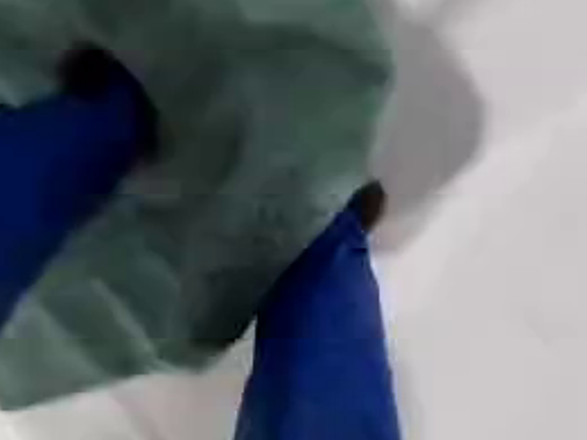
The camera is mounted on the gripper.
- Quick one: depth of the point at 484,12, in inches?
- I'd estimate 6.5 inches.
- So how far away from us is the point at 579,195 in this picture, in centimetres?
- 18.4 centimetres.
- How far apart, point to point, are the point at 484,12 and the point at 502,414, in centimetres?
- The distance is about 9.0 centimetres.
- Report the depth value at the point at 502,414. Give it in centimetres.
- Close to 22.1 centimetres.
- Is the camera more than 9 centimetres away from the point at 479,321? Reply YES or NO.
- YES
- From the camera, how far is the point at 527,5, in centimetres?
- About 16.5 centimetres from the camera.
